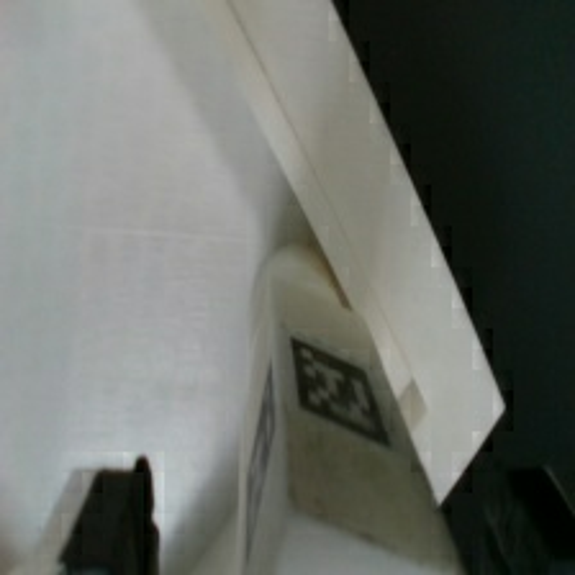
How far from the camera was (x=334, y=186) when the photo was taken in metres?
0.117

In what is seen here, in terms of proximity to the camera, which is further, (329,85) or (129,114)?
(129,114)

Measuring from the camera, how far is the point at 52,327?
0.142m

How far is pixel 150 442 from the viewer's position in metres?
0.152

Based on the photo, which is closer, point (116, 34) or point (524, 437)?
point (116, 34)

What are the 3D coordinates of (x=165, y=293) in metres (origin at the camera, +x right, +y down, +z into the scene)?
(-0.045, 0.002, 0.144)

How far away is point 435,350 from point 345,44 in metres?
0.061

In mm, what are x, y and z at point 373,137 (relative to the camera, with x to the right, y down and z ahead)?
(23, -23, 116)

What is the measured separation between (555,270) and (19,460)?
0.677ft

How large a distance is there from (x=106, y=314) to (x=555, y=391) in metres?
0.177

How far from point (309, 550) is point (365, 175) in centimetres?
7.0

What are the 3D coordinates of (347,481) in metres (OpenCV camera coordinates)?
(0.010, 0.020, 0.072)

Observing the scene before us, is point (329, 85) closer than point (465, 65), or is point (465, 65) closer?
point (329, 85)

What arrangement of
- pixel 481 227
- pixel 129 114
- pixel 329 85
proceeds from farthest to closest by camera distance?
pixel 481 227 → pixel 129 114 → pixel 329 85

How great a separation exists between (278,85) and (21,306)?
0.100 metres

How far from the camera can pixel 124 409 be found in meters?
0.149

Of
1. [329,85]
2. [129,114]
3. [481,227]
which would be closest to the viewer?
[329,85]

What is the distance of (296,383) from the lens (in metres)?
0.084

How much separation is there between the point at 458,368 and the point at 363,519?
0.079 meters

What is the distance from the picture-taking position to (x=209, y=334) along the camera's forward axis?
147mm

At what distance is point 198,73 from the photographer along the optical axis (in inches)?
5.20

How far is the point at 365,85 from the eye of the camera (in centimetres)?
11.3

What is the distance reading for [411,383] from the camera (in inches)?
5.20
